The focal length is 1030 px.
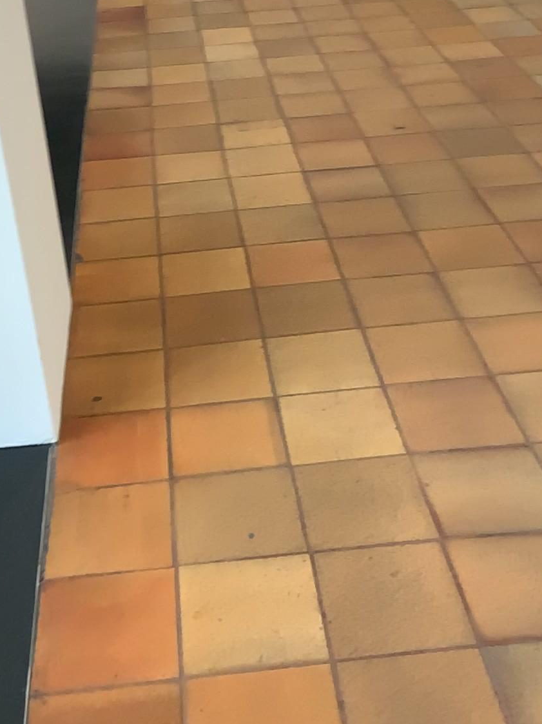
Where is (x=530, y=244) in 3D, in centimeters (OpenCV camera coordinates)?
(74, -34, 295)

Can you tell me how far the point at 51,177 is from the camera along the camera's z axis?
11.2 feet

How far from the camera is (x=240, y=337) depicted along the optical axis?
8.54 ft

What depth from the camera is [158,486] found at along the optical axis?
7.04ft

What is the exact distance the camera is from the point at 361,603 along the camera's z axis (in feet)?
6.12

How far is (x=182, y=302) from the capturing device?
2.75 metres

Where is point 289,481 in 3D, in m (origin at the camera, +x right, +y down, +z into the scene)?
(0.04, 0.24, 2.14)

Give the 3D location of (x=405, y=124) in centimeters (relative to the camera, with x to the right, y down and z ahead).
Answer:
(50, -88, 377)

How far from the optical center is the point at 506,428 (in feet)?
7.40

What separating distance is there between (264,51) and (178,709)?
342cm

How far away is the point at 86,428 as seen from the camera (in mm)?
2311

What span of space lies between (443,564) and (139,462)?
676mm

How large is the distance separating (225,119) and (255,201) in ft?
2.41

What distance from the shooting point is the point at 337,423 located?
2296 mm

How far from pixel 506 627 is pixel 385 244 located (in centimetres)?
141

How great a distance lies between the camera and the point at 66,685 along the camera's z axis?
5.71 ft
